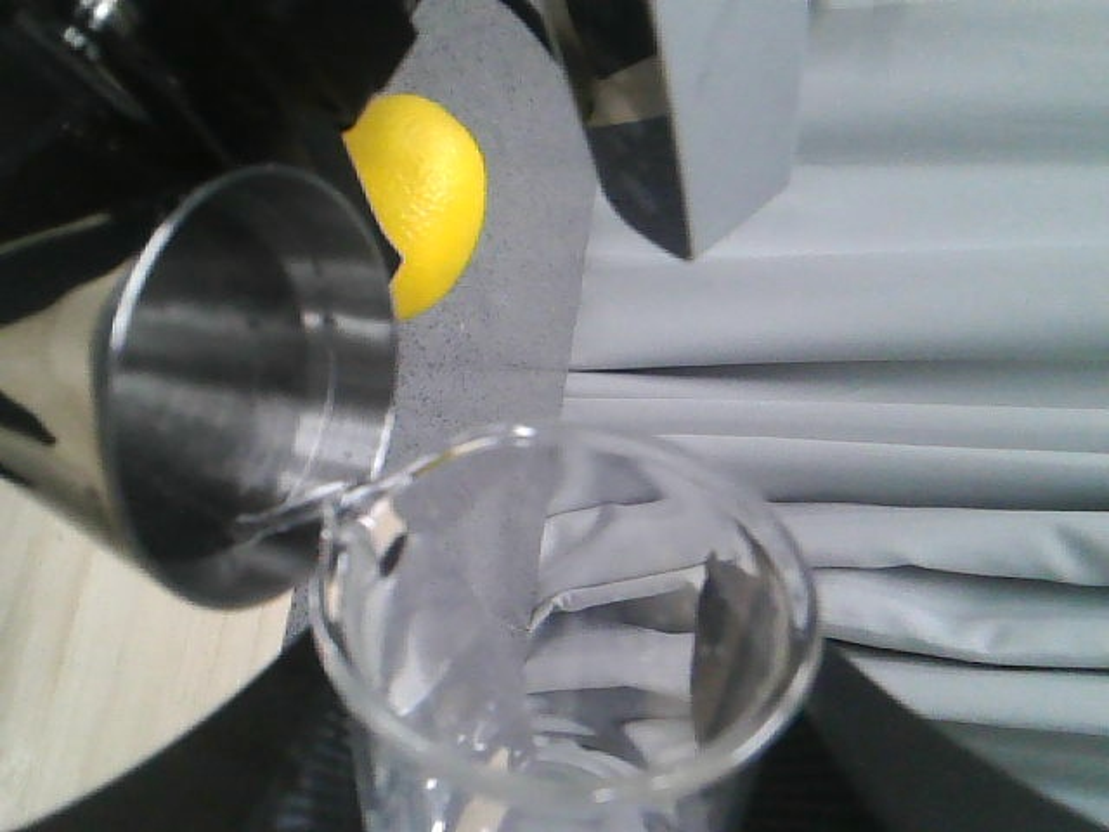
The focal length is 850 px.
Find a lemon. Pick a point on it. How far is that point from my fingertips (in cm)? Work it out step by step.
Where the fingertips would meet: pixel (565, 628), depth ≈ 11.7 cm
Lemon: pixel (418, 160), depth ≈ 28.2 cm
Forward = object depth − fingertip depth = 28.2 − 11.7 = 16.5 cm
Right of the fingertips ≈ -4.8 cm
Down from the fingertips ≈ -11.1 cm
Total distance = √(forward² + right² + down²) = √(16.5² + (-4.8)² + (-11.1)²) = 20.5 cm
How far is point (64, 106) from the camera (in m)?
0.11
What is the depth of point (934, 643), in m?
0.52
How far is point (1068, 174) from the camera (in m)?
0.65
